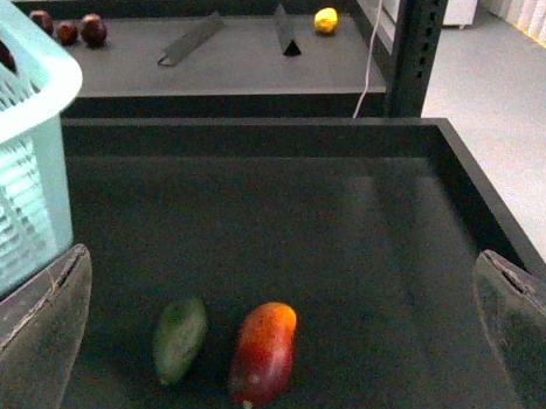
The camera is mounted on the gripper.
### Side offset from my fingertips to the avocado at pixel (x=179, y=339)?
left: 7.7 centimeters

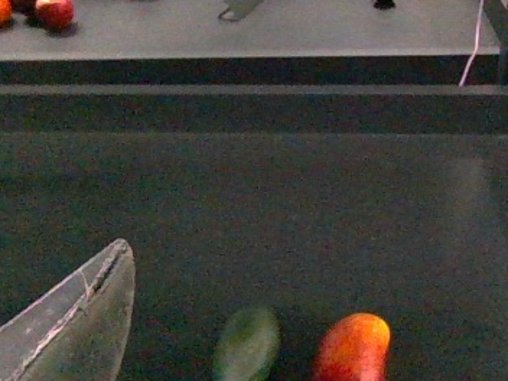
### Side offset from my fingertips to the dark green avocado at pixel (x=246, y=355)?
left: 7.4 centimeters

